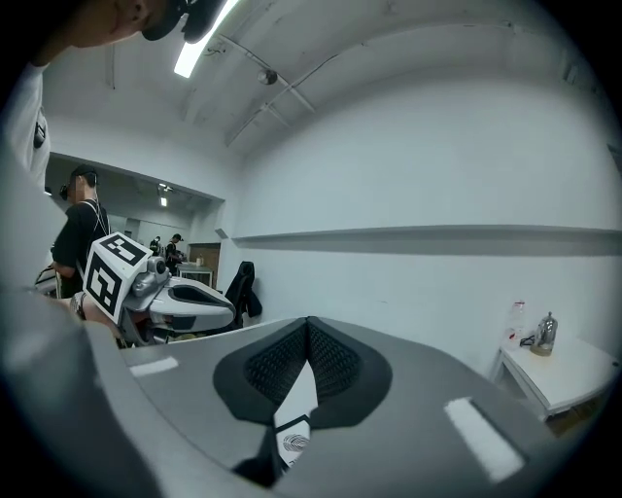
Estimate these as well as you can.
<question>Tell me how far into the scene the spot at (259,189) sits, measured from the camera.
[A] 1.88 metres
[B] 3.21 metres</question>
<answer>[A] 1.88 metres</answer>
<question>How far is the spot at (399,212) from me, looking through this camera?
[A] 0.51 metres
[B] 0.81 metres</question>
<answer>[B] 0.81 metres</answer>
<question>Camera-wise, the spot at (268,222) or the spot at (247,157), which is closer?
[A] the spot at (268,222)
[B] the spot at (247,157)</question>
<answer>[A] the spot at (268,222)</answer>
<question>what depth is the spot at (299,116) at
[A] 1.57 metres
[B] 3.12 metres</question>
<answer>[A] 1.57 metres</answer>
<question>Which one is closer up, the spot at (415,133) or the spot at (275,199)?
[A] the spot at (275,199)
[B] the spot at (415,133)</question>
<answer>[B] the spot at (415,133)</answer>
